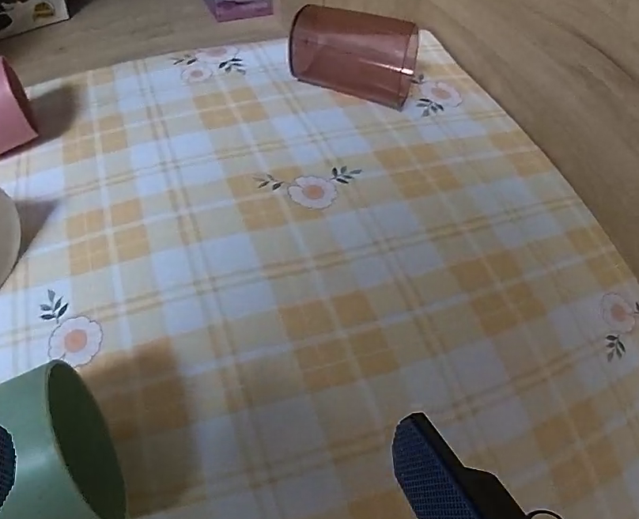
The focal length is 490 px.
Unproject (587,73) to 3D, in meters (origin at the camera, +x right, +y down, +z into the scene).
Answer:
(0.202, -0.133, 0.300)

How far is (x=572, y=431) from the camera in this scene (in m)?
0.227

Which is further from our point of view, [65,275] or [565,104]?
[565,104]

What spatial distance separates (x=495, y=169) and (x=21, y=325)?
0.332 meters

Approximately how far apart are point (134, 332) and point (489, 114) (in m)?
0.333

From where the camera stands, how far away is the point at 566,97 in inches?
12.89

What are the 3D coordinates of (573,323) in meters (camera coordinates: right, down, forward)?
(0.158, 0.034, 0.269)

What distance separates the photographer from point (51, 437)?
0.129 meters

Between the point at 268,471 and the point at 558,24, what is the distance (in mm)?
356

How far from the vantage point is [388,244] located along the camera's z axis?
288 mm

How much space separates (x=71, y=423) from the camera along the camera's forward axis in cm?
16.7

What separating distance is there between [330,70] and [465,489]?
341mm

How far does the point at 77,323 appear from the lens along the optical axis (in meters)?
0.233

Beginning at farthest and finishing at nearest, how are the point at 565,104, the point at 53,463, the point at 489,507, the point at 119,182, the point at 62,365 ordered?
the point at 565,104, the point at 119,182, the point at 62,365, the point at 53,463, the point at 489,507

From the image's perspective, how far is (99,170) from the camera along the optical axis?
305 mm

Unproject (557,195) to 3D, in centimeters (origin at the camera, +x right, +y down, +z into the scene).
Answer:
(18.4, -5.0, 33.9)

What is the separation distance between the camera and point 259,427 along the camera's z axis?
0.695ft

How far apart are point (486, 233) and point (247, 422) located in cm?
19.1

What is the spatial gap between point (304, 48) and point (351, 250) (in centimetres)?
17.6

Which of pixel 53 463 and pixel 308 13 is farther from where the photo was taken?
pixel 308 13

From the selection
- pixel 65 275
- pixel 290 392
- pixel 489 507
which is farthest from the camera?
pixel 65 275

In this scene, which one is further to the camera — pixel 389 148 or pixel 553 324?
pixel 389 148

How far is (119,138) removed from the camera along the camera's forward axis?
0.328 meters
